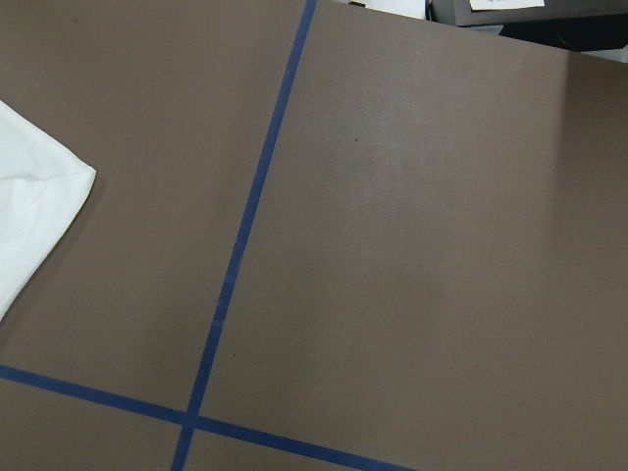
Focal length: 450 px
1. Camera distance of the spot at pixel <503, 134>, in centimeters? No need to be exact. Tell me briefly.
About 41 cm.
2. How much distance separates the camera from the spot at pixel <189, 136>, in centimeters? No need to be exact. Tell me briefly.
Around 41 cm.
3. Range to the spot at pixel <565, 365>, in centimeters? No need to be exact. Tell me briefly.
Around 37 cm.
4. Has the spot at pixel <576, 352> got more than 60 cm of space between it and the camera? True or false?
false
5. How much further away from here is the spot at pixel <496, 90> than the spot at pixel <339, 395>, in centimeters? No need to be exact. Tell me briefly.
The gap is 6 cm.
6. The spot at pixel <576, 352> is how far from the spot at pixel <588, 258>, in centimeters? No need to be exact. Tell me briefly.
About 8 cm, straight-line.
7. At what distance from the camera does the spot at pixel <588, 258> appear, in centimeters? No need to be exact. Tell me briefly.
I'd estimate 39 cm.
